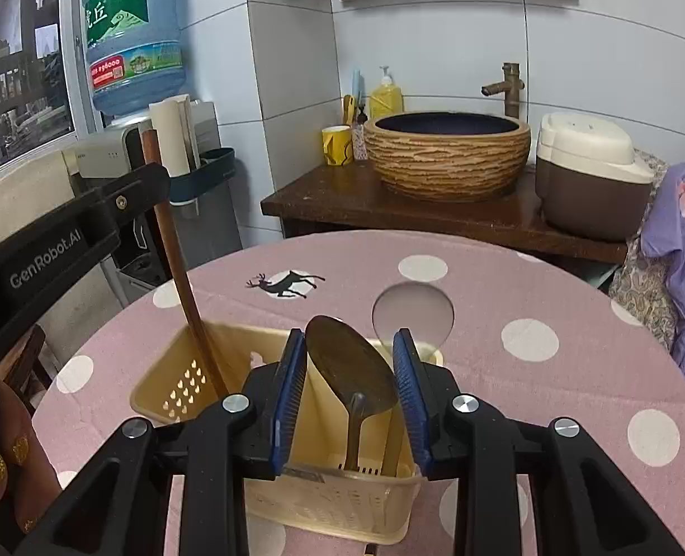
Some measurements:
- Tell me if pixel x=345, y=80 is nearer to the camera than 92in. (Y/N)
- Y
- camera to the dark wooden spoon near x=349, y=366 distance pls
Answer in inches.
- 4.7in
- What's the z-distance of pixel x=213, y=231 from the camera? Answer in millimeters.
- 883mm
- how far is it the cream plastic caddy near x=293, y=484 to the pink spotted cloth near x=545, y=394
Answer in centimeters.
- 26.1cm
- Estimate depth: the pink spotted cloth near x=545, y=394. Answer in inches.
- 11.0in
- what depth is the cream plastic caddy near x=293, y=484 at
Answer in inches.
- 5.3in
